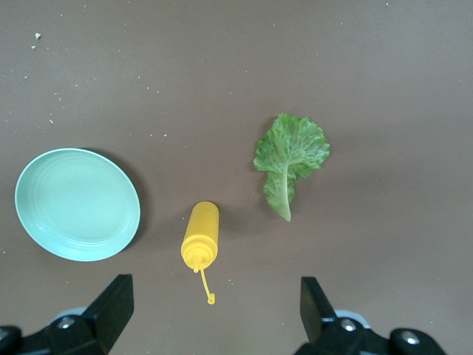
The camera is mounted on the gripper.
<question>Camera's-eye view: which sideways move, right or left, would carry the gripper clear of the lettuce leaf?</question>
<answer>left</answer>
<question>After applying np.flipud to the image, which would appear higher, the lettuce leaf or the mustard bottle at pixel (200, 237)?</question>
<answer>the mustard bottle</answer>
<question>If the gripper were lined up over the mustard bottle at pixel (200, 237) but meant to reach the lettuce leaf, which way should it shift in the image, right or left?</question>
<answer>right</answer>
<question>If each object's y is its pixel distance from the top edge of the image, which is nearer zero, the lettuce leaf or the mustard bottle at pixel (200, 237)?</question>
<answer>the lettuce leaf</answer>
